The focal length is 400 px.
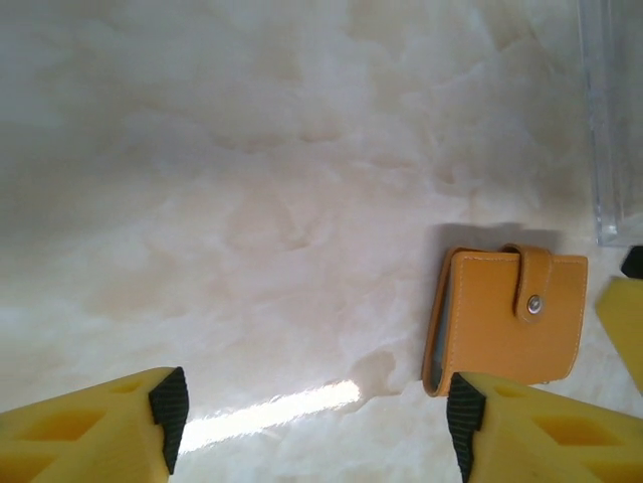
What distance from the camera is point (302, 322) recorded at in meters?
0.173

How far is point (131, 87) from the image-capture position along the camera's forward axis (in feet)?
0.441

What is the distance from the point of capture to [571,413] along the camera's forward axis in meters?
0.071

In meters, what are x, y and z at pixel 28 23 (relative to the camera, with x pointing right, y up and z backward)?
(-0.088, 0.068, -0.120)

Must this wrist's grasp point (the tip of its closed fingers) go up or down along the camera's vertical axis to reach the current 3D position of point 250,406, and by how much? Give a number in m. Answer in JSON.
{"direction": "down", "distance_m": 0.034}

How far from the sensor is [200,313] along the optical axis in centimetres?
15.3

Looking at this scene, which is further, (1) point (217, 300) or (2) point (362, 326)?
(2) point (362, 326)

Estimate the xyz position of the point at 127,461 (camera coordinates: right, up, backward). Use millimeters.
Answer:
(-33, -38, -68)

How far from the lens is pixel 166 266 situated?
146mm

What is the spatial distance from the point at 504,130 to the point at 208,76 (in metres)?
0.158

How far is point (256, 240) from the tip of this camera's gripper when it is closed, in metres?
0.079

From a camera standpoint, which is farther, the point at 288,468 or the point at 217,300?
the point at 288,468

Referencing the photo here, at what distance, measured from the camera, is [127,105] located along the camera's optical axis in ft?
0.441

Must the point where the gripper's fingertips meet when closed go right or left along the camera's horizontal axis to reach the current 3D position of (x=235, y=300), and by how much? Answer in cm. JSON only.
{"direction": "left", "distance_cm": 3.3}

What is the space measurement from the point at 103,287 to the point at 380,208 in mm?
118

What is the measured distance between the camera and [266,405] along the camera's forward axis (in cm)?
17.0

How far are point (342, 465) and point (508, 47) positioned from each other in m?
0.231

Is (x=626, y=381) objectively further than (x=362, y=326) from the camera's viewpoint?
Yes

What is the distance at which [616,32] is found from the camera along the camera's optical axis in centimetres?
23.6

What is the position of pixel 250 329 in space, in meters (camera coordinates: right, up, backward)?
(-0.026, -0.035, -0.163)

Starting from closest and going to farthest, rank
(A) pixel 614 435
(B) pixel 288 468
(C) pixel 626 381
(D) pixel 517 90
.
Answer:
(A) pixel 614 435
(B) pixel 288 468
(D) pixel 517 90
(C) pixel 626 381

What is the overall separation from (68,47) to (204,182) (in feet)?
0.195

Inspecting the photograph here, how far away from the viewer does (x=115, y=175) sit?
0.135 metres

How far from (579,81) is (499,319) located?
0.156 metres

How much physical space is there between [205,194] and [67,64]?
5.9 centimetres

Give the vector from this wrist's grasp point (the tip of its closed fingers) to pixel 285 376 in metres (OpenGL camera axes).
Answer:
(-0.013, -0.023, -0.079)

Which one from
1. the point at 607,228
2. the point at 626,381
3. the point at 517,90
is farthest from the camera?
the point at 626,381
